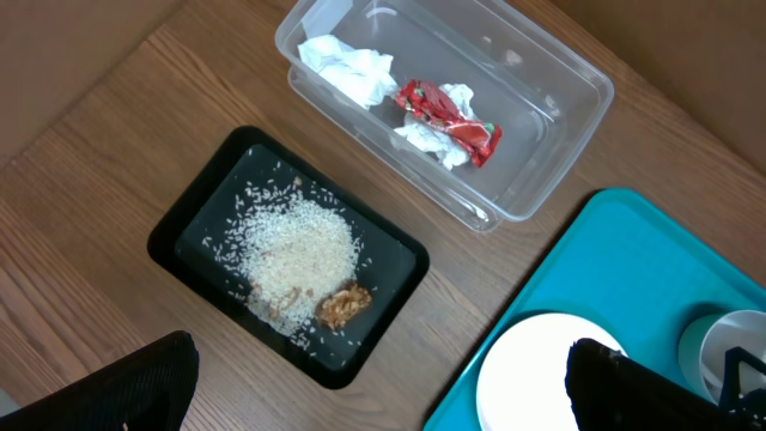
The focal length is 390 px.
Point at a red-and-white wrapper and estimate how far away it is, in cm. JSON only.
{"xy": [449, 120], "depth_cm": 43.4}
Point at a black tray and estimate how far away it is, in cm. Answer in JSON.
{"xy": [162, 240], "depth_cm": 44.1}
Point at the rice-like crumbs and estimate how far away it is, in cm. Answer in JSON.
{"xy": [299, 244], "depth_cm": 46.0}
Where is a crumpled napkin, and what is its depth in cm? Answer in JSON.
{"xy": [347, 70], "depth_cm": 45.5}
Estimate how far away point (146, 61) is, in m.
0.481
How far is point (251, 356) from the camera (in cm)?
44.3
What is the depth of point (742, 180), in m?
0.498
